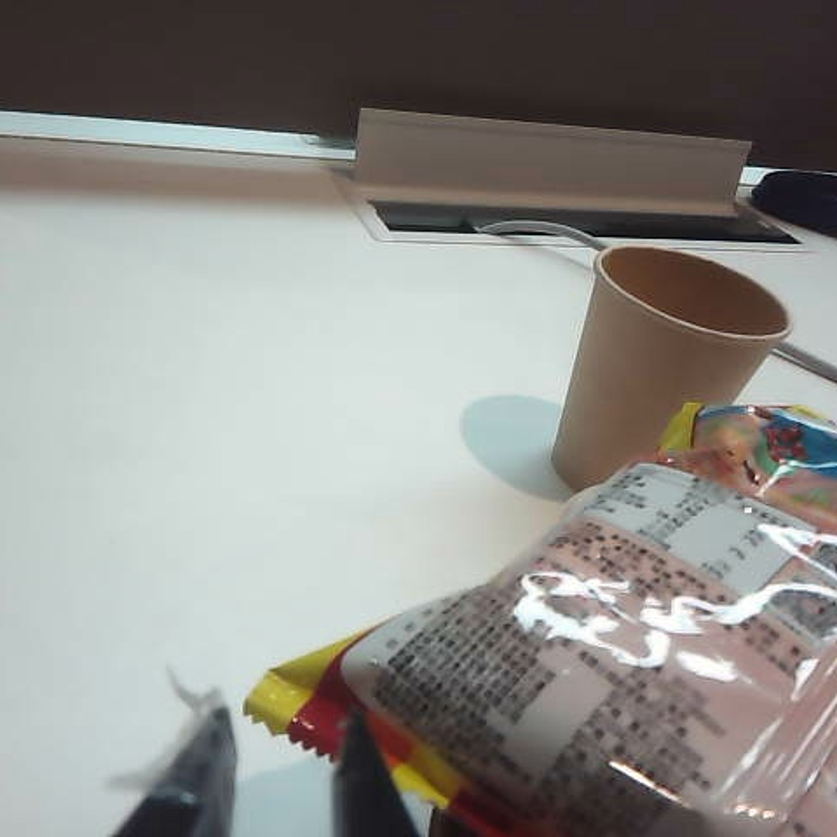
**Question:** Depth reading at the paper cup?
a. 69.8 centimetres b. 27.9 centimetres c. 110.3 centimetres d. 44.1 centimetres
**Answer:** b. 27.9 centimetres

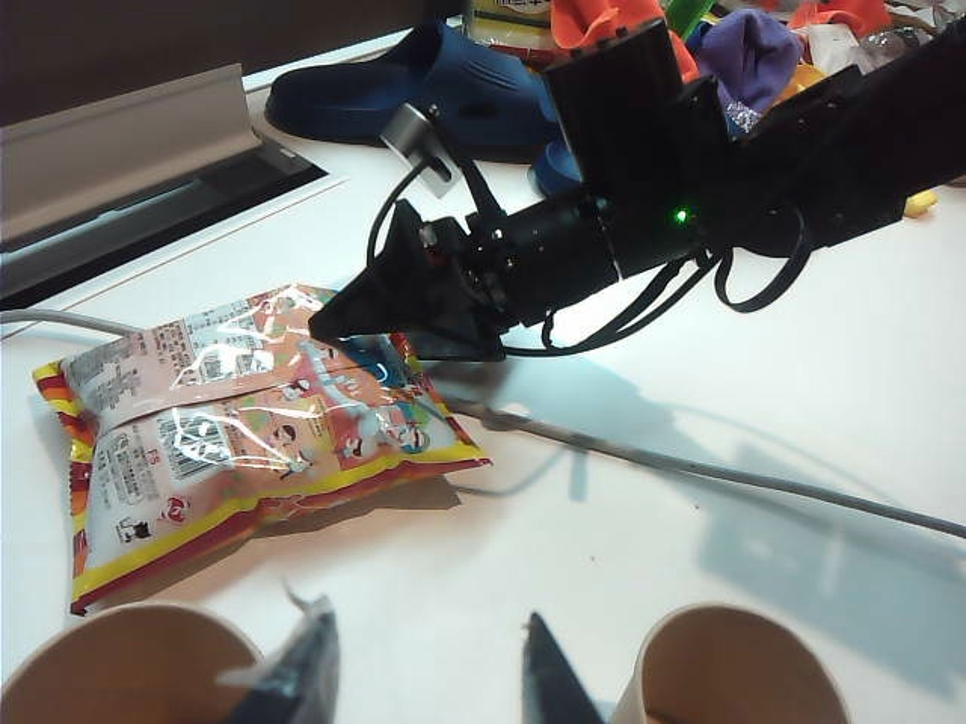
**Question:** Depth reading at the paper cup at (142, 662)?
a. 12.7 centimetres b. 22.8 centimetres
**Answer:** b. 22.8 centimetres

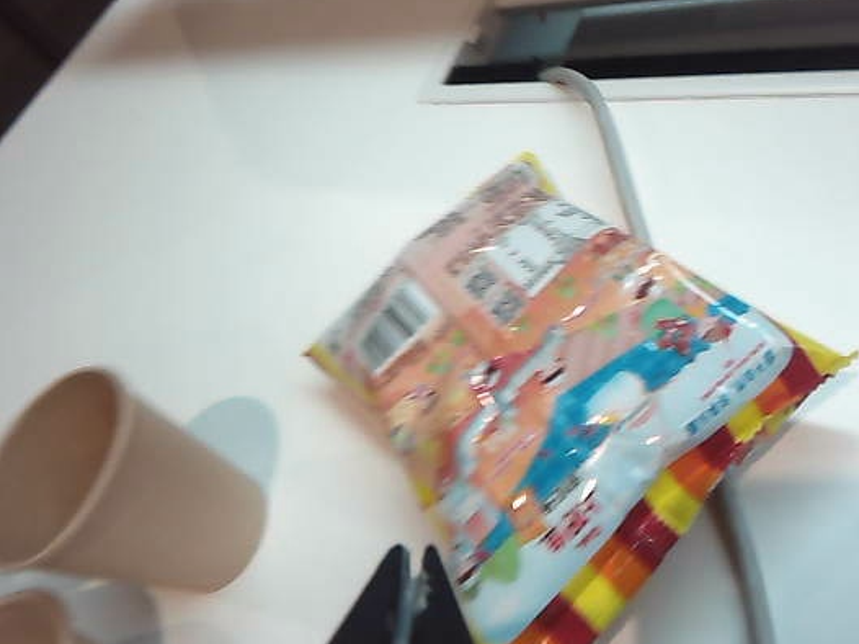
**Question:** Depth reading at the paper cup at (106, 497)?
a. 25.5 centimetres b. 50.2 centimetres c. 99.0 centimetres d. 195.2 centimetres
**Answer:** a. 25.5 centimetres

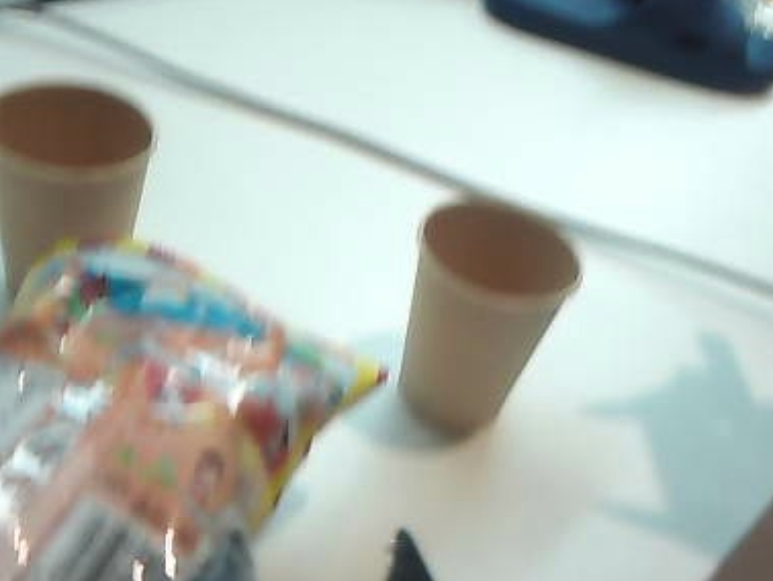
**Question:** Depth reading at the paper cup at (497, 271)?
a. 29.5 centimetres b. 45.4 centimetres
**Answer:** b. 45.4 centimetres

